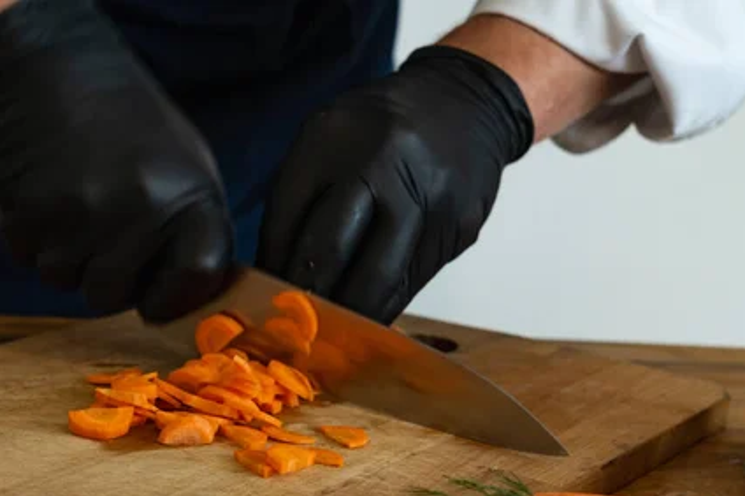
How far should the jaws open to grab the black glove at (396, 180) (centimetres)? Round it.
9 cm
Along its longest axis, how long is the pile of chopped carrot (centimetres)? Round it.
13 cm
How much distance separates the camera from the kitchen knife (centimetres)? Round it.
101 cm
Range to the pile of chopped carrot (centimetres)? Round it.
97 cm
